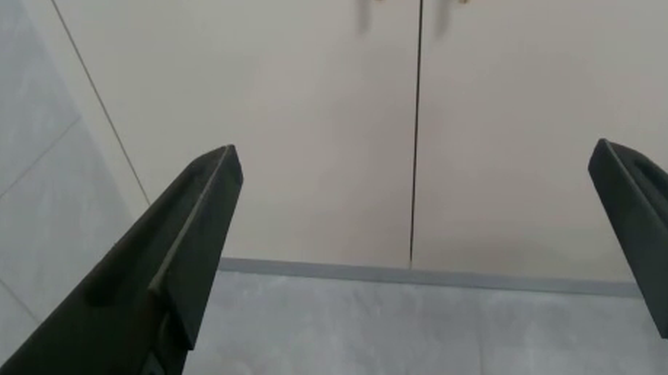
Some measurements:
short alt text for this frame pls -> Open gripper facing pale cabinet doors
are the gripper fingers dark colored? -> Yes, they're dark
Nearer to camera: the floor seen at 414,348, or the cabinet doors seen at 572,86? -> That would be the cabinet doors.
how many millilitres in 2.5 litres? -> There are 2500 millilitres in 2.5 litres.
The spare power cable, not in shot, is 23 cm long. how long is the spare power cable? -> The spare power cable is 23 cm long.
please estimate depth for point 262,231 -> About 69.7 centimetres.
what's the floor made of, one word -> Tile
Determine whether point 392,151 or point 607,361 is closer to the camera. -> The closer one is point 392,151.
